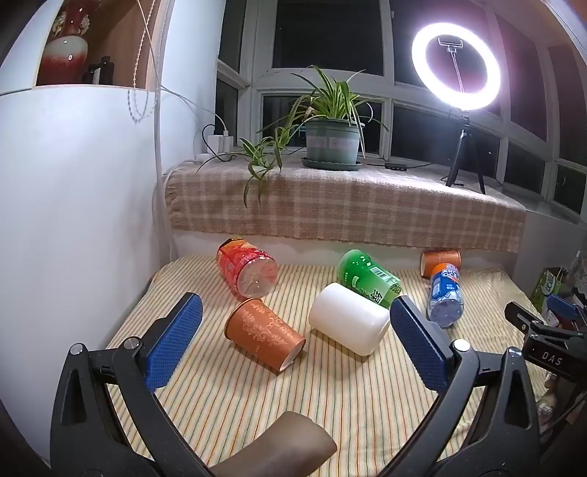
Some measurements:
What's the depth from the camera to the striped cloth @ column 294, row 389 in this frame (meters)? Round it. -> I'd estimate 0.22 meters.
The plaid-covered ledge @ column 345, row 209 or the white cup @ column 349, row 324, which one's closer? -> That would be the white cup.
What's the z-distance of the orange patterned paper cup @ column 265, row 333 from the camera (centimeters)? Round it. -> Estimated at 23 centimeters.
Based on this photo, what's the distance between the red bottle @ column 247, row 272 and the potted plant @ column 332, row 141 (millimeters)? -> My estimate is 324 millimeters.
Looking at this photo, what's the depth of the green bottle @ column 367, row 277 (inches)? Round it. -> Roughly 14 inches.
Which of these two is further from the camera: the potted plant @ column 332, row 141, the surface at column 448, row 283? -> The more distant is the potted plant @ column 332, row 141.
